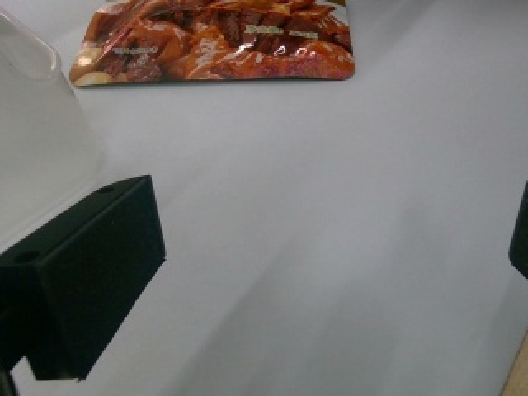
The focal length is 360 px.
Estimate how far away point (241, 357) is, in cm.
12.2
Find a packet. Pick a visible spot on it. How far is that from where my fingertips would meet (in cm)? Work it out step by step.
Where the fingertips would meet: pixel (343, 204), depth ~ 11.2 cm
Packet: pixel (155, 40), depth ~ 21.0 cm
Forward = object depth - fingertip depth = 21.0 - 11.2 = 9.8 cm
Right of the fingertips ~ -10.2 cm
Down from the fingertips ~ -9.5 cm
Total distance = sqrt(forward**2 + right**2 + down**2) = sqrt(9.8**2 + (-10.2)**2 + (-9.5)**2) = 17.0 cm
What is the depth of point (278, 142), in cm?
17.8
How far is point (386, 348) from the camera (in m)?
0.124
